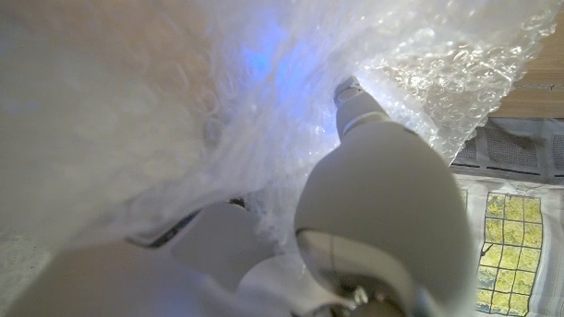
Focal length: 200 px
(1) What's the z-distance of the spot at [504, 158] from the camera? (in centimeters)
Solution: Approximately 59.3 centimeters.
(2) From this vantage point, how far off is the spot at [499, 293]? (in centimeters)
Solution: Approximately 58.1 centimeters.
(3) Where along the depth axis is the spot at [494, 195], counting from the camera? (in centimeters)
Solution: Approximately 58.0 centimeters.
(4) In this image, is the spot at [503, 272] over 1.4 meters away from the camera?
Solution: No.
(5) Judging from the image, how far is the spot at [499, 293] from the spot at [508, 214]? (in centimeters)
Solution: Approximately 22.6 centimeters.
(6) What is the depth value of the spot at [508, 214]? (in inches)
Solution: Approximately 22.7 inches.
